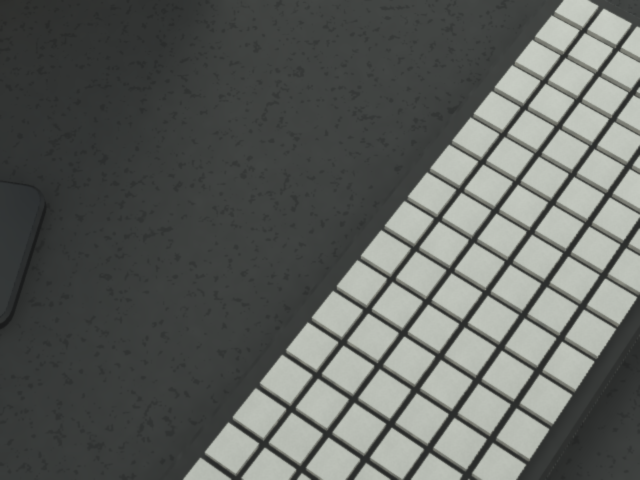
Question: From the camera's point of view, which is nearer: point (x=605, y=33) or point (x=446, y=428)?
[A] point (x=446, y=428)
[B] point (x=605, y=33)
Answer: [A] point (x=446, y=428)

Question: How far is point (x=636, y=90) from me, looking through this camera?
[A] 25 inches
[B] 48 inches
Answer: [A] 25 inches

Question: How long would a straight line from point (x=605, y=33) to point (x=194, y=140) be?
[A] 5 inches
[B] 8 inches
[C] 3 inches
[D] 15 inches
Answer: [B] 8 inches

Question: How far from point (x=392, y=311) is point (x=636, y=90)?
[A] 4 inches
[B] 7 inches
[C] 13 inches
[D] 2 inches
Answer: [B] 7 inches

